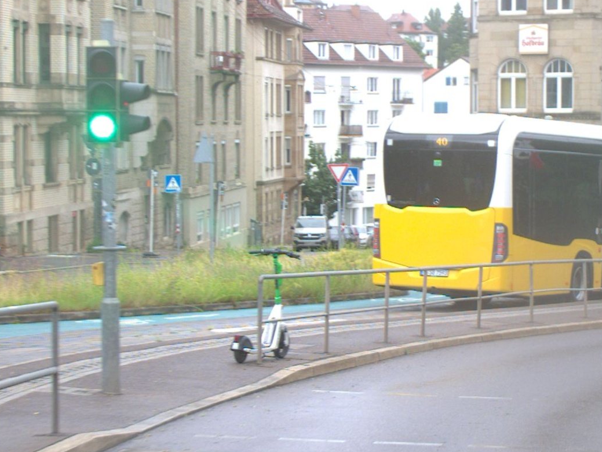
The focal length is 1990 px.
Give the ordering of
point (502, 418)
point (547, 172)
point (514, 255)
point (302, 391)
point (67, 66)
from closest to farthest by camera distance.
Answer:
point (502, 418), point (302, 391), point (514, 255), point (547, 172), point (67, 66)

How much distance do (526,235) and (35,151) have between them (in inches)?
1413

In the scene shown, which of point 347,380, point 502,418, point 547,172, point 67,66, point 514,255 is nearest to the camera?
point 502,418

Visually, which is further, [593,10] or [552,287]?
[593,10]

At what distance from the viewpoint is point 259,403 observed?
17.3 meters

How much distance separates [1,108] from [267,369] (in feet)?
150

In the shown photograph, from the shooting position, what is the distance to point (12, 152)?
6428 cm

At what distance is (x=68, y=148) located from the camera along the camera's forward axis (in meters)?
70.9

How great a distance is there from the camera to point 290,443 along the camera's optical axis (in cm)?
1412

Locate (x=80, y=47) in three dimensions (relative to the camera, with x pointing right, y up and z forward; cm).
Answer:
(-755, 607, 6807)

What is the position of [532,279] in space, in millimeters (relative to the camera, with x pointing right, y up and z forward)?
(3864, -890, 33157)

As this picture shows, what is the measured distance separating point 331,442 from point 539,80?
5519cm

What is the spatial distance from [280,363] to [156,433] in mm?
5464

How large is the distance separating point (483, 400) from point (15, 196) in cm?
4791

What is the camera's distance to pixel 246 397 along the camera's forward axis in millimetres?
17600

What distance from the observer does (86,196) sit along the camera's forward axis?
72.3m

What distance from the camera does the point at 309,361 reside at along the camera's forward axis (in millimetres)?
20800

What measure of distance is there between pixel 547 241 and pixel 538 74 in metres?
35.4

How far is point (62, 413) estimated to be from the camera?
15503 millimetres

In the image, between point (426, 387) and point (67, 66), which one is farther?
point (67, 66)

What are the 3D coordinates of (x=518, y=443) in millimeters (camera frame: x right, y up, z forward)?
(1569, -1552, 14272)

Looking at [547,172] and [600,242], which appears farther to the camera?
[547,172]

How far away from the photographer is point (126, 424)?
1471cm
